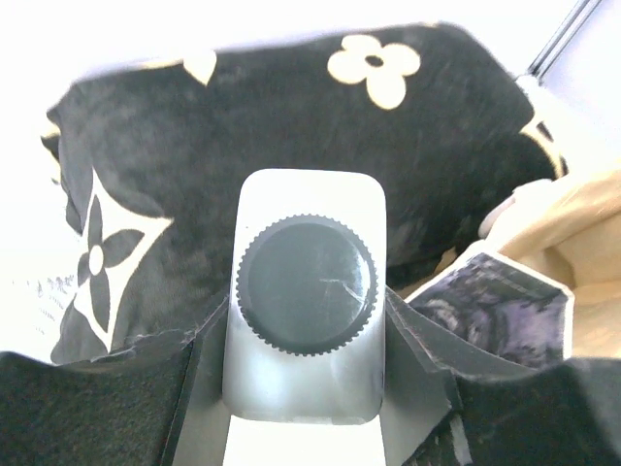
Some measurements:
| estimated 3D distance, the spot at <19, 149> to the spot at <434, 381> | 66.4 cm. |
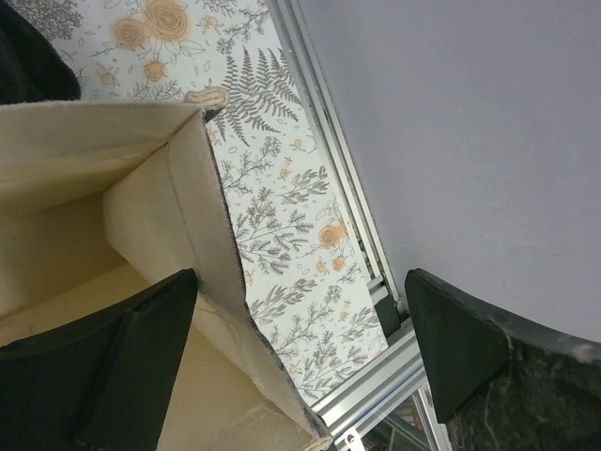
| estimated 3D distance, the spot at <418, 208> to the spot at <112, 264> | 36.1 cm. |
